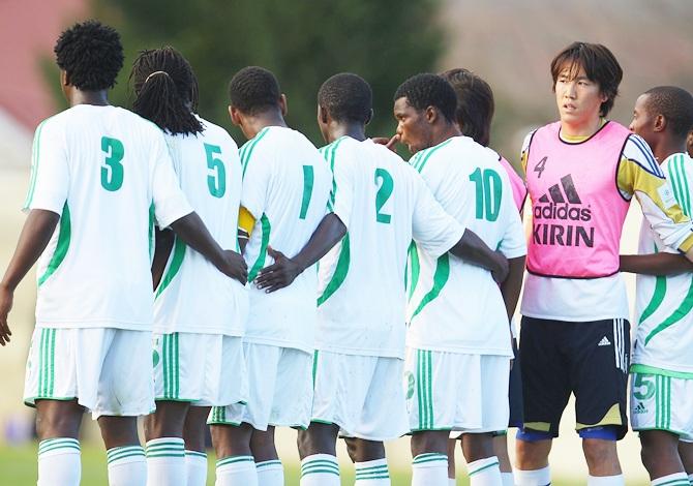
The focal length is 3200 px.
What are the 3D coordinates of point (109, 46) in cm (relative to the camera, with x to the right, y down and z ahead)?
(-113, -94, 1527)

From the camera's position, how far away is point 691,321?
17.9 meters

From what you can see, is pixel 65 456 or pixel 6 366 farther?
pixel 6 366

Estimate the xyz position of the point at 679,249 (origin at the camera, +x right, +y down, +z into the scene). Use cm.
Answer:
(185, 4, 1778)

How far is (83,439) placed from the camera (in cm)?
4534

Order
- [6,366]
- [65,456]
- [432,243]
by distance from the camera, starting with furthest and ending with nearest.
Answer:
[6,366]
[432,243]
[65,456]

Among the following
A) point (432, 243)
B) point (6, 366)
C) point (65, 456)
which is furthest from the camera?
point (6, 366)

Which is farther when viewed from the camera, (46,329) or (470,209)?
(470,209)

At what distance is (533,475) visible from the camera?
1837 centimetres

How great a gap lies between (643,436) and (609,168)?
60.8 inches

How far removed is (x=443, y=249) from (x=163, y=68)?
202cm

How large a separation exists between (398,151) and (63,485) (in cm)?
5511

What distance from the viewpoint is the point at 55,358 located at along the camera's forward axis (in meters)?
14.6

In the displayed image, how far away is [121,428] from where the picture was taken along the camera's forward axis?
49.1 feet

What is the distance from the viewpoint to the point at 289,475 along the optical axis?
109 ft

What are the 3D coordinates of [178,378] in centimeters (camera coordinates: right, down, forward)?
(-82, 66, 1558)

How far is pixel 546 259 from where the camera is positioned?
705 inches

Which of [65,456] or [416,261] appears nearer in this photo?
[65,456]

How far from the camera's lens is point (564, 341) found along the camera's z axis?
1767 centimetres

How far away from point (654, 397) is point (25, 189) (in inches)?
1308

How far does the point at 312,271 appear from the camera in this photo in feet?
54.5

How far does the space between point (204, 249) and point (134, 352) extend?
2.79ft

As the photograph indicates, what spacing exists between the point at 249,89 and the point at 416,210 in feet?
4.01
